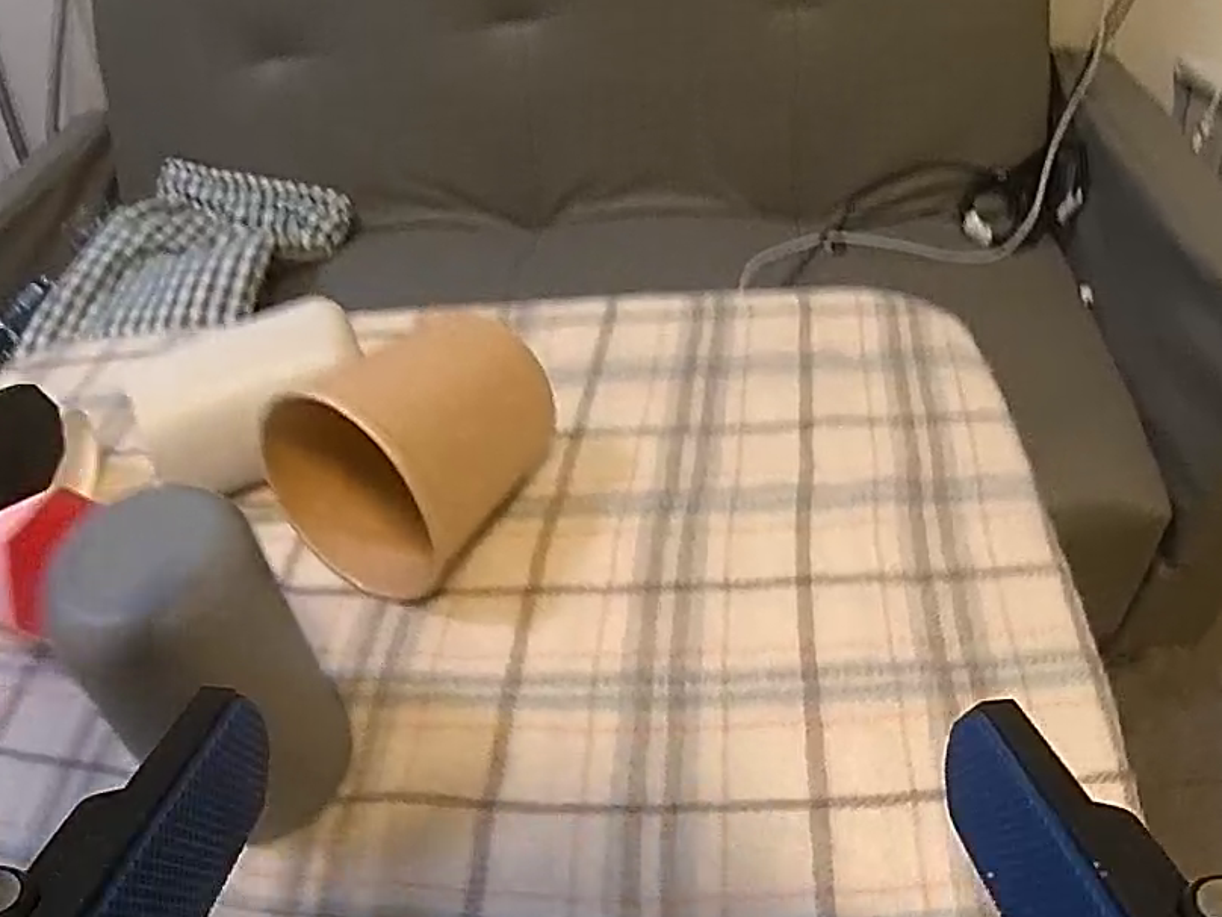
Is pulling the grey cup located at (161, 592) to the left in the photo a way to move it away from the brown paper cup located at (404, 448)?

yes

In standard pixel coordinates, does the grey cup located at (161, 592) have a larger x-coordinate than the brown paper cup located at (404, 448)?

no

If you slide a sheet of paper up over the printed photo from its bottom edge, which of the brown paper cup located at (404, 448) or the grey cup located at (161, 592) gets hidden first?

the grey cup

